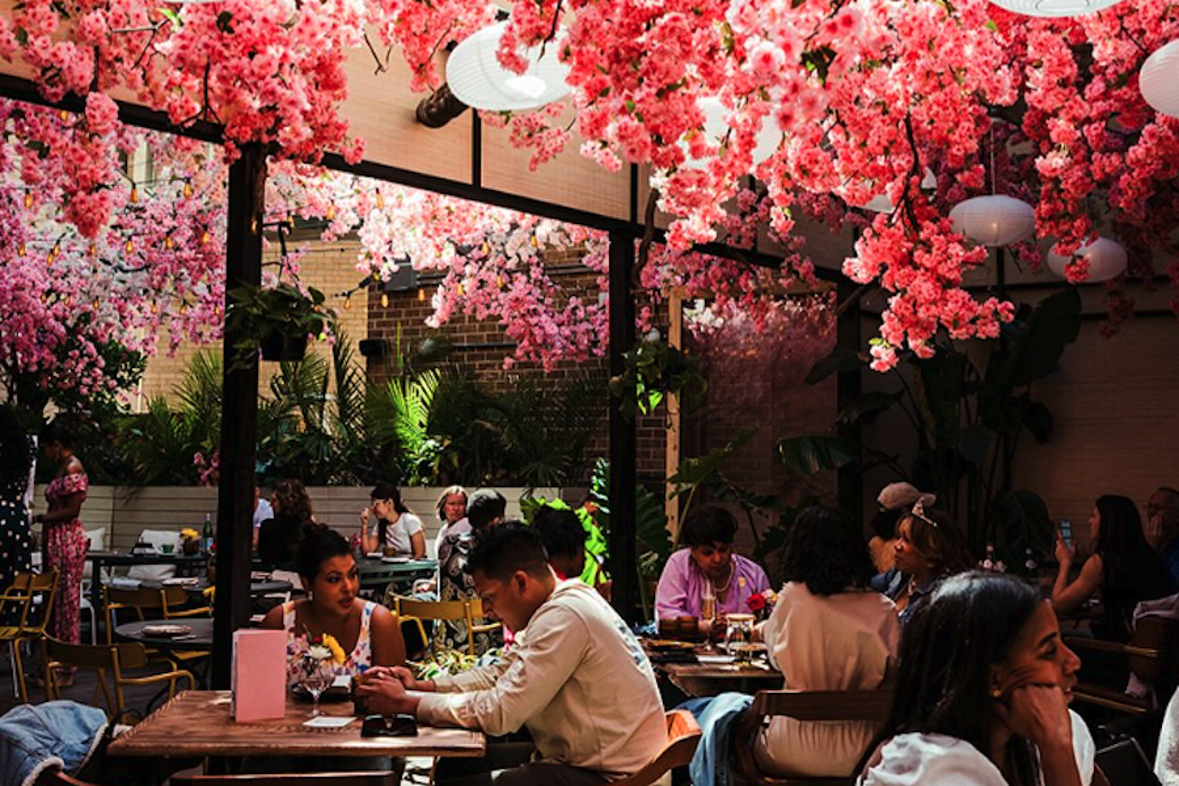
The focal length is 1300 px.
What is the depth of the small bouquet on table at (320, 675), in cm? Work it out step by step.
Edges: (343, 649), (313, 711)
Physical span ≈ 20.3 cm
Span in pixels = sqrt((343 - 313)^2 + (711 - 649)^2) = 69 px
Depth = focal length * physical span / span in pixels = 1300 * 20.3 / 69 = 382.5 cm
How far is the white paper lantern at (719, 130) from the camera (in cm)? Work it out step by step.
Edges: (687, 160), (782, 133)
Physical span ≈ 37.5 cm
Span in pixels = sqrt((782 - 687)^2 + (160 - 133)^2) = 99 px
Depth = focal length * physical span / span in pixels = 1300 * 37.5 / 99 = 492.4 cm
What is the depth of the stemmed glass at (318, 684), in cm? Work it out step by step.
Edges: (316, 657), (316, 717)
Physical span ≈ 17.3 cm
Span in pixels = 717 - 657 = 60 px
Depth = focal length * physical span / span in pixels = 1300 * 17.3 / 60 = 374.8 cm
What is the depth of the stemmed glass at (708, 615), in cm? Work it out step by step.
Edges: (709, 582), (709, 643)
Physical span ≈ 26.5 cm
Span in pixels = 643 - 582 = 61 px
Depth = focal length * physical span / span in pixels = 1300 * 26.5 / 61 = 564.8 cm
